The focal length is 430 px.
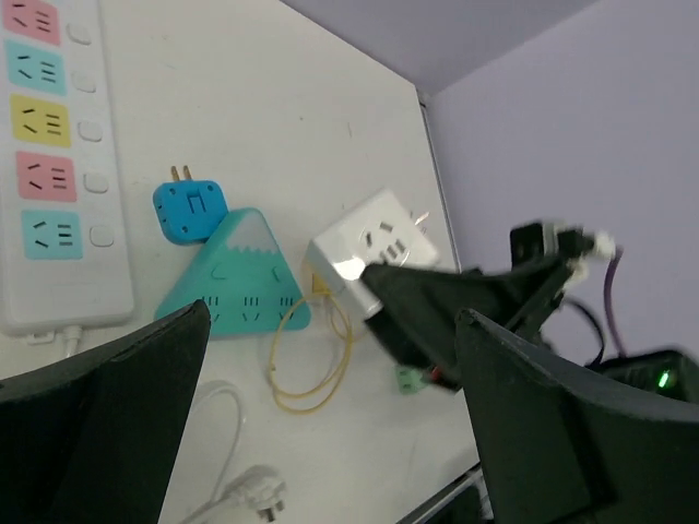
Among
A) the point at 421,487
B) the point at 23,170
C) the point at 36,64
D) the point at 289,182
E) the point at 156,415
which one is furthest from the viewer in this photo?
the point at 421,487

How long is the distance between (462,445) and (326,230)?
1.768 feet

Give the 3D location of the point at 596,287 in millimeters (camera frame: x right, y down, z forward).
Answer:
(411, 38, 700)

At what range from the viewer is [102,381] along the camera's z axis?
0.086 m

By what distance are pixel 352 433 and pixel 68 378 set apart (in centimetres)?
44.9

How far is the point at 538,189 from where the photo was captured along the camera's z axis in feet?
2.511

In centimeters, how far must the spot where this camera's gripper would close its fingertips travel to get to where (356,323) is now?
39.8

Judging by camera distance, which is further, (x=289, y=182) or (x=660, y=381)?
(x=289, y=182)

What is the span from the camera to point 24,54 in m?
0.303

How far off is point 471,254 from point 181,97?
0.609 meters

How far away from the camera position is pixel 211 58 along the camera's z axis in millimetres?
472

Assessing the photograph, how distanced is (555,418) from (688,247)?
2.349ft

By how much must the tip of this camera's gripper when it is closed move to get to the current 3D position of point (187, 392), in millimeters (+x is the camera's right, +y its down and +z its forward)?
(-43, 21, -19)

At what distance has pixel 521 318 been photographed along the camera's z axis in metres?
0.249

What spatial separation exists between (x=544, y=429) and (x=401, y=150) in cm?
70.5

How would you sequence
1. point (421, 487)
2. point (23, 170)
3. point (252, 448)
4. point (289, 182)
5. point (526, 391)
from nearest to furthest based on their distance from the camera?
point (526, 391), point (23, 170), point (252, 448), point (289, 182), point (421, 487)

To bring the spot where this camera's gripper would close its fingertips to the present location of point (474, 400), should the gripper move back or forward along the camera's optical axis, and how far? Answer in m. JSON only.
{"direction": "back", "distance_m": 0.023}

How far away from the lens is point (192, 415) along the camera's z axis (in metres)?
0.360

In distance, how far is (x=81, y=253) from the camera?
299mm

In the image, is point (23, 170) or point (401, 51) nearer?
point (23, 170)

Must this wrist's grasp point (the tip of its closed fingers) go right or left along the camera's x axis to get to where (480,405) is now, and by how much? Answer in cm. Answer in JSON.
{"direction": "right", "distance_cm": 4.4}

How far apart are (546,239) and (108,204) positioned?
331 millimetres

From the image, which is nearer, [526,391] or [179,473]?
[526,391]

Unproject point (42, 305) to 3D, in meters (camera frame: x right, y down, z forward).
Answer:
(-0.198, 0.026, 0.274)

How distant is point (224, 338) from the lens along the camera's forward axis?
400 mm

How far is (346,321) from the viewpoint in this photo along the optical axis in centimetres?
53.1

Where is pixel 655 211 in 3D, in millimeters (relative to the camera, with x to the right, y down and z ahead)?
(472, -82, 648)
